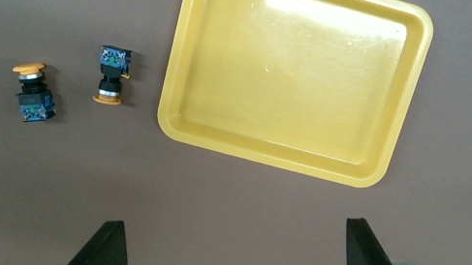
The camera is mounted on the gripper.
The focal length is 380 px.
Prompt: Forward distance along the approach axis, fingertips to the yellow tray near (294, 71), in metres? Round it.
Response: About 0.38 metres

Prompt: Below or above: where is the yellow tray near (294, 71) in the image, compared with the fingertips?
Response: Above

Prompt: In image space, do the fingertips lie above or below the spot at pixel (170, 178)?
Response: Below

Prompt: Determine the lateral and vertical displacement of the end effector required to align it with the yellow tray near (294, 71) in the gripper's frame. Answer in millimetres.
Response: Right by 61 millimetres and up by 43 millimetres

